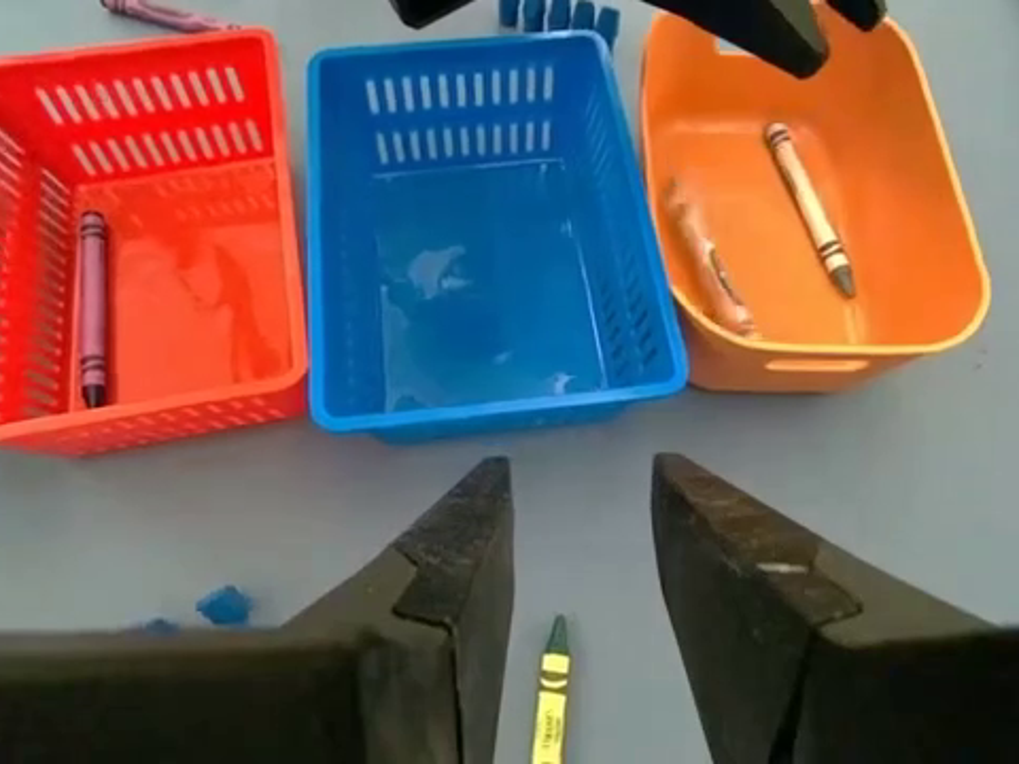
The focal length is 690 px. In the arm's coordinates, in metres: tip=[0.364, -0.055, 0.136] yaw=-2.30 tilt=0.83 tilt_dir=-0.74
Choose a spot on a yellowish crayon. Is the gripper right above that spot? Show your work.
Yellowish crayon: pixel (555, 661)
Going straight down, the gripper lands at: (540, 624)
Error right in the image ≈ 0.004 m
Error up in the image ≈ -0.012 m
Image right, in the arm's axes = (cos(yaw), sin(yaw)) = (cos(-2.30), sin(-2.30)) = (-0.666, -0.746)
Image up, in the arm's axes = (-sin(yaw), cos(yaw)) = (0.746, -0.666)
Move = error right × image right + error up × image up = 0.004 × (-0.666, -0.746) + (-0.012) × (0.746, -0.666) = (-0.012, 0.005) m
Goal = tip + move = (0.364, -0.055) + (-0.012, 0.005) = (0.352, -0.050) m
Length of the move = √((-0.012)² + 0.005²) = 0.013 m
Lined up (within 0.02 m)? 0.013 < 0.02, so yes
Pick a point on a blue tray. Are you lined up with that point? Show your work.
Blue tray: pixel (495, 317)
Going straight down, the gripper lands at: (540, 624)
Error right in the image ≈ -0.017 m
Error up in the image ≈ 0.115 m
Image right, in the arm's axes = (cos(yaw), sin(yaw)) = (cos(-2.30), sin(-2.30)) = (-0.666, -0.746)
Image up, in the arm's axes = (-sin(yaw), cos(yaw)) = (0.746, -0.666)
Move = error right × image right + error up × image up = -0.017 × (-0.666, -0.746) + 0.115 × (0.746, -0.666) = (0.097, -0.064) m
Goal = tip + move = (0.364, -0.055) + (0.097, -0.064) = (0.461, -0.119) m
Length of the move = √(0.097² + (-0.064)²) = 0.116 m
Lined up (within 0.02 m)? 0.116 ≥ 0.02, so no
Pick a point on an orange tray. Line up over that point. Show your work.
Orange tray: pixel (858, 113)
Going straight down, the gripper lands at: (540, 624)
Error right in the image ≈ 0.134 m
Error up in the image ≈ 0.197 m
Image right, in the arm's axes = (cos(yaw), sin(yaw)) = (cos(-2.30), sin(-2.30)) = (-0.666, -0.746)
Image up, in the arm's axes = (-sin(yaw), cos(yaw)) = (0.746, -0.666)
Move = error right × image right + error up × image up = 0.134 × (-0.666, -0.746) + 0.197 × (0.746, -0.666) = (0.058, -0.231) m
Goal = tip + move = (0.364, -0.055) + (0.058, -0.231) = (0.422, -0.286) m
Length of the move = √(0.058² + (-0.231)²) = 0.238 m
Lined up before the move (within 0.02 m)? 0.238 ≥ 0.02, so no
